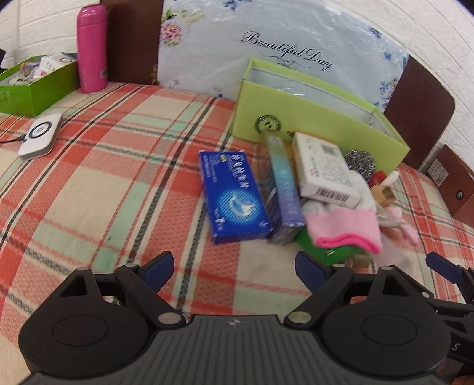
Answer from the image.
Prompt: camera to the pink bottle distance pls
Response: I'd estimate 278 millimeters.

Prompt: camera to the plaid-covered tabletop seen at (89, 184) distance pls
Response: I'd estimate 202 millimeters.

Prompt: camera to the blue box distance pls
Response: I'd estimate 213 millimeters.

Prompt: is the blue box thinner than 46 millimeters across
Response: Nope.

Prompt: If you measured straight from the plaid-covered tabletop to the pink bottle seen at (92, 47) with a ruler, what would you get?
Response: approx 306 millimeters

